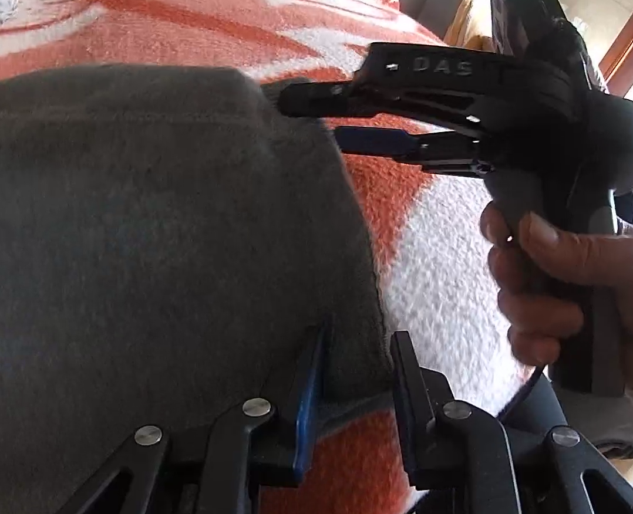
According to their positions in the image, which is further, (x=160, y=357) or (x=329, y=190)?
(x=329, y=190)

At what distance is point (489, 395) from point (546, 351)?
0.241 ft

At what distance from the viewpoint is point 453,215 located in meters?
0.254

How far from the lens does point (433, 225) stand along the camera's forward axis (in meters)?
0.239

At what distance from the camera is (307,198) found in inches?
5.19

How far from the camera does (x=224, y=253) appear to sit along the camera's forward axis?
0.118m

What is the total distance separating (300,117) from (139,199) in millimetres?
76

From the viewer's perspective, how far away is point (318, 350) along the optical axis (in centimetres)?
10.1

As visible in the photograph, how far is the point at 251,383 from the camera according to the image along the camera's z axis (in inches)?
4.51

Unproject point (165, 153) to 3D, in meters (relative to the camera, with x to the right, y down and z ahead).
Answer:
(-0.054, -0.036, 0.118)

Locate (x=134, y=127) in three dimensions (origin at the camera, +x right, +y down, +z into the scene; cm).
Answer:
(-6.8, -4.6, 11.5)

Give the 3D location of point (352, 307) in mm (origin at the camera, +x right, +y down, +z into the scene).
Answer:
(12, 17, 120)

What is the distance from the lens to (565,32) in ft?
0.344

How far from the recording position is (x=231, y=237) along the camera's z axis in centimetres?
12.0

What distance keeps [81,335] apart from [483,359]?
20.3 cm

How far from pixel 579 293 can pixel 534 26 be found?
118 millimetres

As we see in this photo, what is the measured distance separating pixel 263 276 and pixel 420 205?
16.1 cm

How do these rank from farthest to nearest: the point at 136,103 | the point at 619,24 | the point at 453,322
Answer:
the point at 619,24 → the point at 453,322 → the point at 136,103

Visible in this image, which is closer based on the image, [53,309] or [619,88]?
[53,309]

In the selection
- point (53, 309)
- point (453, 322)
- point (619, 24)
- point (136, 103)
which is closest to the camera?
point (53, 309)

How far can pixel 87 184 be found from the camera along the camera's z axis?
0.343 ft

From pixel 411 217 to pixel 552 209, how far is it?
0.116 metres

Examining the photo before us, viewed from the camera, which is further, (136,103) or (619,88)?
(619,88)
